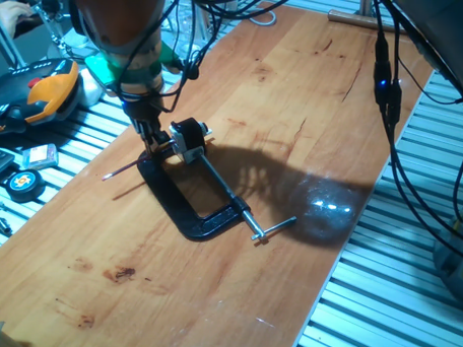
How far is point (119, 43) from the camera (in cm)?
71.7
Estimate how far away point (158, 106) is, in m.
0.863
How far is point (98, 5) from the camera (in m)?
0.659
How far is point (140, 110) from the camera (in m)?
0.843
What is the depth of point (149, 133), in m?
0.902
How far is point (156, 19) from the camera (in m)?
0.725
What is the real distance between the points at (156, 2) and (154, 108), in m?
0.211
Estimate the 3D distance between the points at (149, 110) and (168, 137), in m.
0.064
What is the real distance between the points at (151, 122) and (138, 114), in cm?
3.0
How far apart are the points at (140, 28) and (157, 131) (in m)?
0.224
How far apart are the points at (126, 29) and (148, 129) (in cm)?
23.3
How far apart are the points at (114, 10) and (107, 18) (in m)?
0.021
